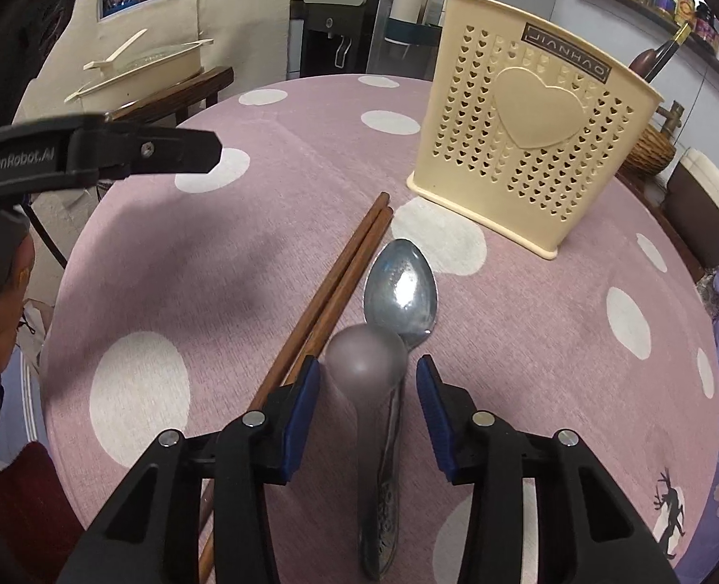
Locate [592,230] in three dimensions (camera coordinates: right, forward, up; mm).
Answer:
(240, 230, 63)

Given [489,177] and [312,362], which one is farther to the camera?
[489,177]

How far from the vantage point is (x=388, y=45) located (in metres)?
0.56

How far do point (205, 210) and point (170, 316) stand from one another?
8.5 centimetres

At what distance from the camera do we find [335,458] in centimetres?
10.7

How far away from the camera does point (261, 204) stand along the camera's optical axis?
18.9 centimetres

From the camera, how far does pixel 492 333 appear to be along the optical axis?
0.490 ft

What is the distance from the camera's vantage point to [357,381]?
119 millimetres

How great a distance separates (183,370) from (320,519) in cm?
9.1

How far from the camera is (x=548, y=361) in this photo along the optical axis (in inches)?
5.54

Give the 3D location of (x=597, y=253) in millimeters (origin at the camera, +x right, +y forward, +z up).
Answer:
(222, 208, 35)

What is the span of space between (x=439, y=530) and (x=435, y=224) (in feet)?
0.59

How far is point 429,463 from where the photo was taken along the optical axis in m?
0.11

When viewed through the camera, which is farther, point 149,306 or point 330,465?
point 149,306

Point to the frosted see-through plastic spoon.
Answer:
[367,368]

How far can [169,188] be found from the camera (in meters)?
0.19

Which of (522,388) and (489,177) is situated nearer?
(522,388)

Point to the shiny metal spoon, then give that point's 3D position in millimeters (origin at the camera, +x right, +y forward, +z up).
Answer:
[401,286], at (20, 140, 3)

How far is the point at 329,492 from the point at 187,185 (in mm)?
231
